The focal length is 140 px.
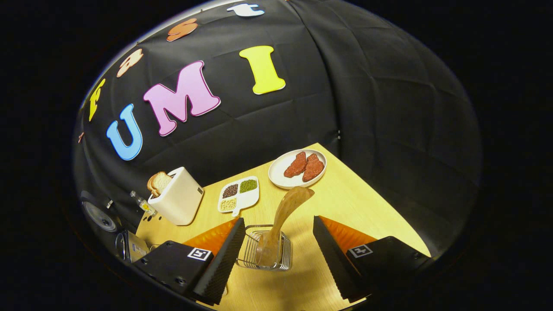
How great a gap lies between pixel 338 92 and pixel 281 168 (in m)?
0.593

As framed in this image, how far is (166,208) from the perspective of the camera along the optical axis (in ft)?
1.050

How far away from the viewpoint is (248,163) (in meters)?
0.715

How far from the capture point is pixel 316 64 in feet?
1.901

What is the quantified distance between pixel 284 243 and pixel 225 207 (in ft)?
0.900

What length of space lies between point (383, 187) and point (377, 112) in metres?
0.519

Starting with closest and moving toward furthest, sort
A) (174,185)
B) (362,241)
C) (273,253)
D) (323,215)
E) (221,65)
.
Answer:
(362,241), (273,253), (323,215), (174,185), (221,65)

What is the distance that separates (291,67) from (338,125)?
0.489 meters

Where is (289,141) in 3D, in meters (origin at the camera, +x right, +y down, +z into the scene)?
(0.065, -0.107, 0.742)

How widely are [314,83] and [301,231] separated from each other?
76.2cm

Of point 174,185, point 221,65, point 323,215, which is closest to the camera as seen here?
point 323,215

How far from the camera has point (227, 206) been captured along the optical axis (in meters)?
0.409

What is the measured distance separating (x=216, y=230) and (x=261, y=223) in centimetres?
25.0

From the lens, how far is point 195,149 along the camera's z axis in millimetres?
589

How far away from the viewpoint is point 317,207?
1.037 ft

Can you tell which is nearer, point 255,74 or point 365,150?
point 255,74

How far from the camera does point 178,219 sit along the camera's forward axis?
35.1cm

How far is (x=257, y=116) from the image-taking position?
0.630 meters

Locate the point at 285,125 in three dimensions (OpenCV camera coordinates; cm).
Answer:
(3.9, -20.0, 69.4)

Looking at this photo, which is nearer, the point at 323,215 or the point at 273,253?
the point at 273,253

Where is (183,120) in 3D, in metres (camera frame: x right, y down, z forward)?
(-0.438, -0.204, 0.512)

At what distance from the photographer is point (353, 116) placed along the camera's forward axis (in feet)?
2.175
